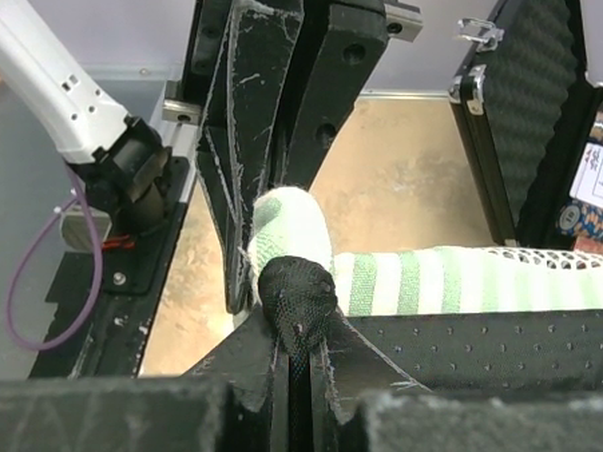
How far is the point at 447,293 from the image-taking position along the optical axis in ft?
0.516

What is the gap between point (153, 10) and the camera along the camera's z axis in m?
0.734

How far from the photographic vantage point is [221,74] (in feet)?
0.636

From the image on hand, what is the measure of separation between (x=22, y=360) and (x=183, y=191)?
0.258 metres

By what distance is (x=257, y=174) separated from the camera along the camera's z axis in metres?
0.198

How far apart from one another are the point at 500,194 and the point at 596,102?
265 millimetres

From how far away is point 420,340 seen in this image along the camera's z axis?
0.148 metres

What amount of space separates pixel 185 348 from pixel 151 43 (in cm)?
47.5

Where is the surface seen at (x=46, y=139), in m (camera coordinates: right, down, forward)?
(-0.356, -0.120, 0.732)

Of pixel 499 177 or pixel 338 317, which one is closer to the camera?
pixel 338 317

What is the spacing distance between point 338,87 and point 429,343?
0.094 metres

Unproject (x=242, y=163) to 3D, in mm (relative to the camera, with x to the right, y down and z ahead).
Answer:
(-22, -23, 196)

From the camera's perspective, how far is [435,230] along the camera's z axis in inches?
23.51

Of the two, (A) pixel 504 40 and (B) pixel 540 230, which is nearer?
(A) pixel 504 40

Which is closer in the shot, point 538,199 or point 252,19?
point 252,19

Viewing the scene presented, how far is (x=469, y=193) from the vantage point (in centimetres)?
62.4

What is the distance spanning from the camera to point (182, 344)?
1.794ft

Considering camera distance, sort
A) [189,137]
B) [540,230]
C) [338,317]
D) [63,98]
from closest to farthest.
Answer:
[338,317] < [63,98] < [540,230] < [189,137]

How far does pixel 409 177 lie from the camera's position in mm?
646

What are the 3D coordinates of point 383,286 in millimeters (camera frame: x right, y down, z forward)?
(25, 18, 159)

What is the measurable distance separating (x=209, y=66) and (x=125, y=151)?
0.347 m

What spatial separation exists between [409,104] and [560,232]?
0.273m

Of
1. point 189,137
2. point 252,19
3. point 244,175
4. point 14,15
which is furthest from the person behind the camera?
point 189,137
